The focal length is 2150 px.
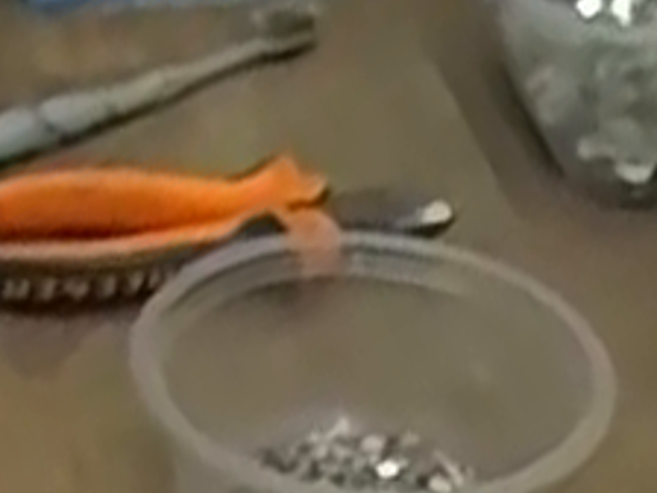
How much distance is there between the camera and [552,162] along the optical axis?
718 mm

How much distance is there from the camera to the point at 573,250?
69.6cm

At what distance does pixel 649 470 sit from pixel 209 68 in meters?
0.24

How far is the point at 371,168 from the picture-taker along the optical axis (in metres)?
0.71

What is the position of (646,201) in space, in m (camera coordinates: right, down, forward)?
(0.101, -0.014, 0.705)

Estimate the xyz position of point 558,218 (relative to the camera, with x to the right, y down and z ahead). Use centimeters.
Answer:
(7.4, -0.9, 70.8)

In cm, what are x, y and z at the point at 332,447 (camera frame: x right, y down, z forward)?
(0.1, 5.4, 57.8)

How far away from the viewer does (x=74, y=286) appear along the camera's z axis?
2.073ft

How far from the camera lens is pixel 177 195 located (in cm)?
66.2

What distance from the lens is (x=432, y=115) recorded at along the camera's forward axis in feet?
2.40

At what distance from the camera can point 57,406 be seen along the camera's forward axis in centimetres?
59.9

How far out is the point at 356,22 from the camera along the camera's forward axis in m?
0.78

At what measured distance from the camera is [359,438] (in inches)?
22.88
